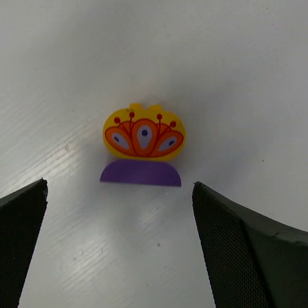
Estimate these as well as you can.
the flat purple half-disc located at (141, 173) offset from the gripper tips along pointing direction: 3.1 cm
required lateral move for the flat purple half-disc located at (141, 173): right
